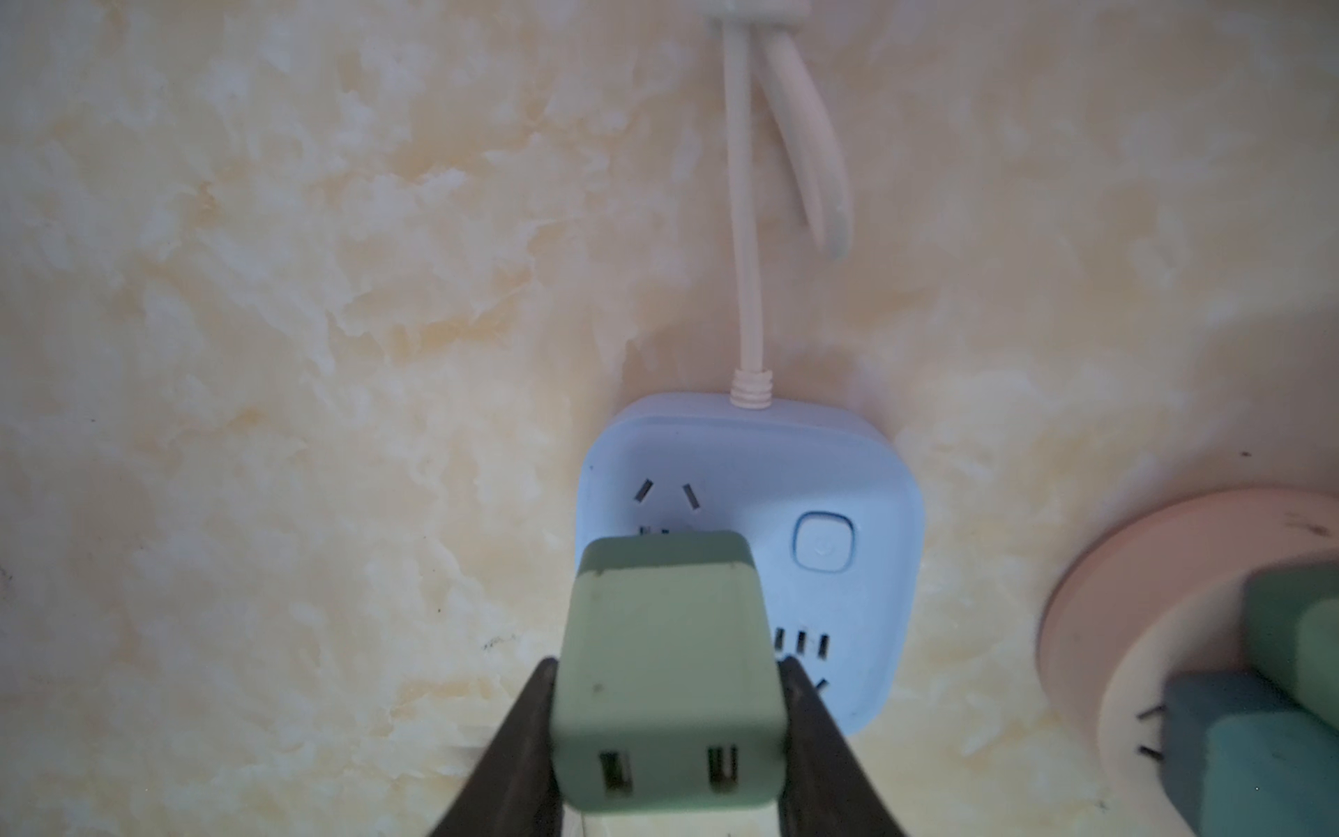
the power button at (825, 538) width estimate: 1.6 centimetres
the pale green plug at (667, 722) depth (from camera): 7.4 centimetres
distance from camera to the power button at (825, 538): 12.7 centimetres
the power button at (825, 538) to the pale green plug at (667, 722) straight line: 7.0 centimetres
